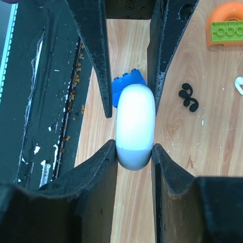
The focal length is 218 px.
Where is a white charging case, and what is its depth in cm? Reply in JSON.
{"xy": [135, 126], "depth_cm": 11.9}
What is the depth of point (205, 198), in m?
0.033
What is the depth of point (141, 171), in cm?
38.7
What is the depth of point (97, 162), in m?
0.105
